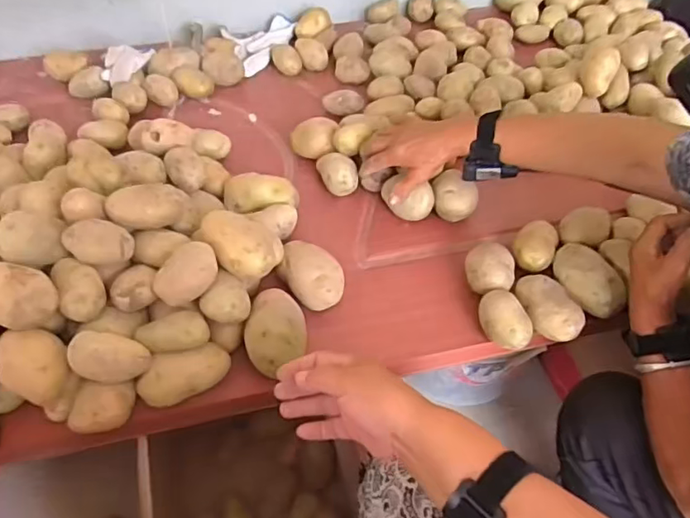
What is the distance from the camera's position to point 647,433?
598 millimetres

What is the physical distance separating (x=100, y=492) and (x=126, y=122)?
0.601 metres

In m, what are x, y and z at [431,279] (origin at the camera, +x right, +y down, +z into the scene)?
(0.110, 0.026, 0.720)

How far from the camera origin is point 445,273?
725 mm

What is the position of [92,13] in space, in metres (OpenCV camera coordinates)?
(-0.448, -0.435, 0.977)

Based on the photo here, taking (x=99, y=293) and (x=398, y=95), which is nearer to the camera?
(x=99, y=293)

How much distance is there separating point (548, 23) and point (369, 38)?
1.178 ft

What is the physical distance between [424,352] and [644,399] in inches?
9.17

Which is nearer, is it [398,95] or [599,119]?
[599,119]

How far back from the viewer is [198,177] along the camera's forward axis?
74.4cm

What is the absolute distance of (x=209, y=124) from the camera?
917 millimetres

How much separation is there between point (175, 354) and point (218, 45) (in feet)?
2.059

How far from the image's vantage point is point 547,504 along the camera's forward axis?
1.189 feet

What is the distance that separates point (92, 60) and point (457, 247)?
2.262 ft

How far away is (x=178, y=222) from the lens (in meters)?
0.670

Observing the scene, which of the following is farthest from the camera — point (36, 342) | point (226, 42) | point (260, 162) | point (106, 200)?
point (226, 42)

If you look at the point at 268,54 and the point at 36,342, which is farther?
the point at 268,54

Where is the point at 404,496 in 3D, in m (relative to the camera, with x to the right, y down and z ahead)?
(0.052, 0.208, 0.495)

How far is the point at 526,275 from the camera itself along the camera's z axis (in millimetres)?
702

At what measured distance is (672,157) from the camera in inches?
24.02

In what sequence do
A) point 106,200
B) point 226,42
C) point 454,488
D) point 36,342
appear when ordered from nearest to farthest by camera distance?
point 454,488 < point 36,342 < point 106,200 < point 226,42

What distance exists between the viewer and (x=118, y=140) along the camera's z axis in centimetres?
83.2

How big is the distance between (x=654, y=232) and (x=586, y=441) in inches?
9.53
